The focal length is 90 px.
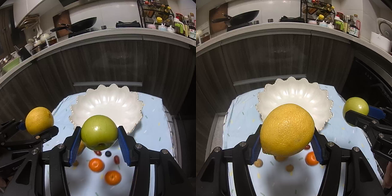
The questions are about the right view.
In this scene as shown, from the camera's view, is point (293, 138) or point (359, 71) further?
point (359, 71)

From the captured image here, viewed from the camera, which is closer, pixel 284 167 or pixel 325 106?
pixel 284 167

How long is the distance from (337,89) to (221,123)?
132.1 centimetres

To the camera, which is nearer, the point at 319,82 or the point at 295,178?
the point at 295,178

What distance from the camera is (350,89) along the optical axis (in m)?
0.745

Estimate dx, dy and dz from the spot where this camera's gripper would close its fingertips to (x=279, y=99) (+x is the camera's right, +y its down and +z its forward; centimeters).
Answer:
(-5.6, -3.4, 28.2)

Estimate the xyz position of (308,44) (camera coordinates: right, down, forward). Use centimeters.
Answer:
(10.6, -36.0, 54.6)

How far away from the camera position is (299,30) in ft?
1.527

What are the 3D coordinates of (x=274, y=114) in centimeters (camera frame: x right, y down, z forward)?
(-1.9, 1.6, 8.4)

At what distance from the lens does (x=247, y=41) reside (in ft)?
1.437

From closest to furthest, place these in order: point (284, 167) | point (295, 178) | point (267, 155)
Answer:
point (295, 178) < point (284, 167) < point (267, 155)

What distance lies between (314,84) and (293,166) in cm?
34.4

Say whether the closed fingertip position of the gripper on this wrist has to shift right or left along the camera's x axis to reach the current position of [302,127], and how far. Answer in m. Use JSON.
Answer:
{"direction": "right", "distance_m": 0.019}

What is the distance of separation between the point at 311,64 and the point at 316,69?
6.6cm

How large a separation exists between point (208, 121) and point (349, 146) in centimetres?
111.1

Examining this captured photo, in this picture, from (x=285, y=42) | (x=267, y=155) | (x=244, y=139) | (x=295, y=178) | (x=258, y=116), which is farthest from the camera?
(x=285, y=42)

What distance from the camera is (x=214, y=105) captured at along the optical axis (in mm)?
689

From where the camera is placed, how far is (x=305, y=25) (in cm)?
43.2

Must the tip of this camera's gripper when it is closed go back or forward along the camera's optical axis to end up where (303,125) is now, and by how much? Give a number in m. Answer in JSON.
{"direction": "back", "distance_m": 0.050}

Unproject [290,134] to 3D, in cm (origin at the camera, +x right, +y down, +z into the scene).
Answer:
(-0.2, 3.0, 7.2)

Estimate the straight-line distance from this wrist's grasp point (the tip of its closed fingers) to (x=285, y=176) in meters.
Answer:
0.197

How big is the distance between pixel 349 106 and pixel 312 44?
0.570 metres

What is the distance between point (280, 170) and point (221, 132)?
0.877m

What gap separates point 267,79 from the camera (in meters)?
0.659

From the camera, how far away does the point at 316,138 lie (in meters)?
0.086

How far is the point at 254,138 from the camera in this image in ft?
0.252

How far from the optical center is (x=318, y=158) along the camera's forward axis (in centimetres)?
6.9
